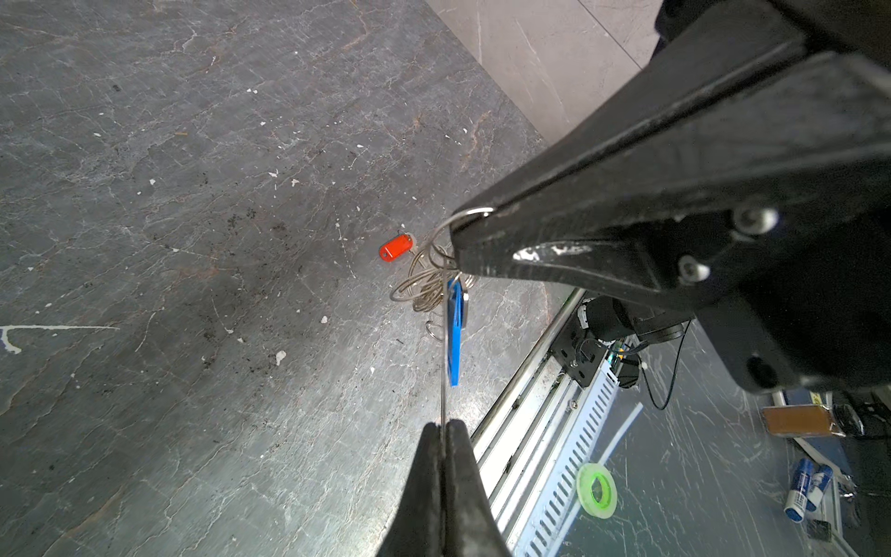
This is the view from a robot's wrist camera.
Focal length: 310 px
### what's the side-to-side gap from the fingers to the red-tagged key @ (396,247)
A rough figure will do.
left: 6 centimeters

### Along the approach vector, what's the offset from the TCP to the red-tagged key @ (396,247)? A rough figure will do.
31 centimeters

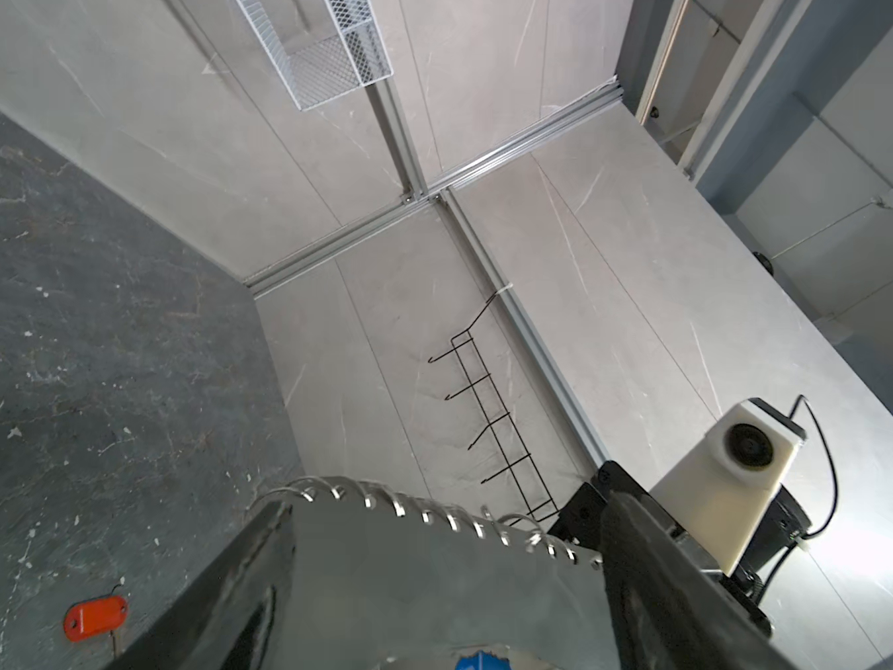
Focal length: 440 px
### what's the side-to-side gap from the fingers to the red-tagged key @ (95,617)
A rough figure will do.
left: 26 centimeters

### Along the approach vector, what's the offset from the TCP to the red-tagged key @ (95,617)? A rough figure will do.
13 centimeters

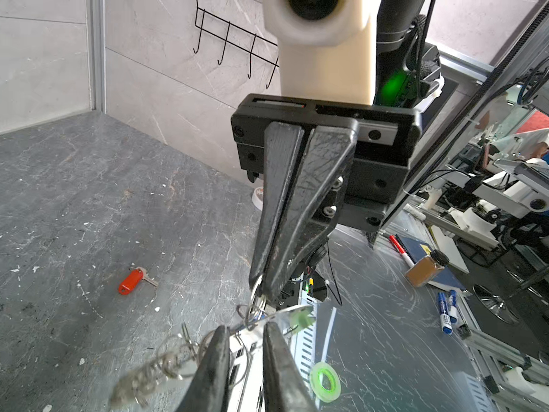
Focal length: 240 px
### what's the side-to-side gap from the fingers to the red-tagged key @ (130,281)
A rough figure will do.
left: 20 centimeters

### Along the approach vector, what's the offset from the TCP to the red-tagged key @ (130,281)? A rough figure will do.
26 centimeters

